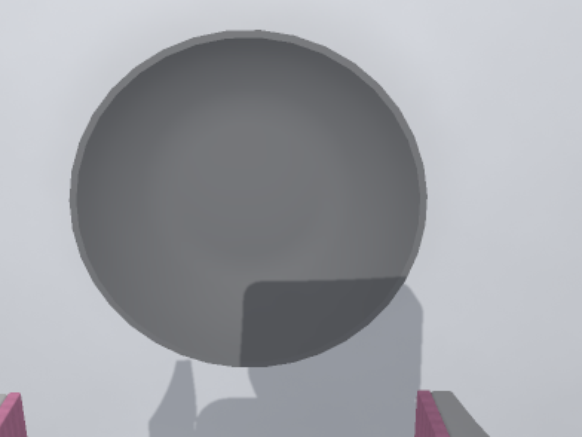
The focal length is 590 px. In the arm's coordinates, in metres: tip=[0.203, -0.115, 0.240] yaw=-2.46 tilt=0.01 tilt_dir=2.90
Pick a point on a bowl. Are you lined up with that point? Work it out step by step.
Bowl: at (248, 198)
Spot straight below the gripper: (240, 170)
Gap right in the image ≈ 0.004 m
Gap up in the image ≈ -0.015 m
Image right, in the arm's axes = (cos(yaw), sin(yaw)) = (cos(-2.46), sin(-2.46)) = (-0.777, -0.630)
Image up, in the arm's axes = (-sin(yaw), cos(yaw)) = (0.630, -0.777)
Move = gap right × image right + gap up × image up = 0.004 × (-0.777, -0.630) + (-0.015) × (0.630, -0.777) = (-0.013, 0.009) m
Goal = tip + move = (0.203, -0.115) + (-0.013, 0.009) = (0.190, -0.106) m
Length of the move = √((-0.013)² + 0.009²) = 0.016 m
Lined up (within 0.02 m)? 0.016 < 0.02, so yes
